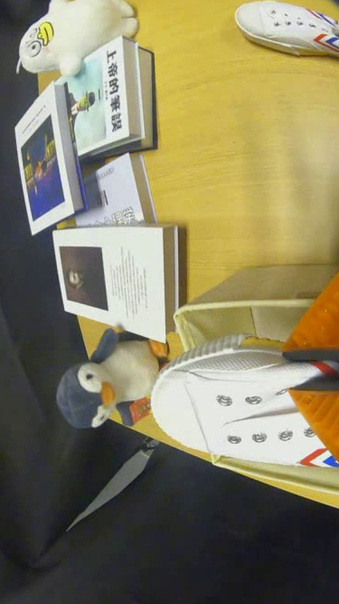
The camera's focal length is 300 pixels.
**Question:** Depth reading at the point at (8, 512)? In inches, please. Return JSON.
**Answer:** {"estimate_in": 21.4}

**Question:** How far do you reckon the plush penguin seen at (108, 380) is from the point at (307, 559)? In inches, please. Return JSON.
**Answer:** {"estimate_in": 31.6}

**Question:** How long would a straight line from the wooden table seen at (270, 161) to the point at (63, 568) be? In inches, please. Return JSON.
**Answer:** {"estimate_in": 42.8}

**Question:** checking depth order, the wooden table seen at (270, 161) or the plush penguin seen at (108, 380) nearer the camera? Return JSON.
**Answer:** {"estimate": "wooden table"}

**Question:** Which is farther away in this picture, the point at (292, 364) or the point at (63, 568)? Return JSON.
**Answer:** {"estimate": "point at (63, 568)"}

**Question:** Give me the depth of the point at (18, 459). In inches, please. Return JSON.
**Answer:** {"estimate_in": 24.0}

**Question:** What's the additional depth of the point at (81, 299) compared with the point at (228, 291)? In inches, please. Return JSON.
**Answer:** {"estimate_in": 10.7}

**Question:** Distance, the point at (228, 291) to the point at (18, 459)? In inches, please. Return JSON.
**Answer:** {"estimate_in": 29.4}

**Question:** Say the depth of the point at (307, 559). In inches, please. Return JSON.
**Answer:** {"estimate_in": 19.9}

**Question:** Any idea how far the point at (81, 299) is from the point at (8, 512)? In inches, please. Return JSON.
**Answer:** {"estimate_in": 25.3}

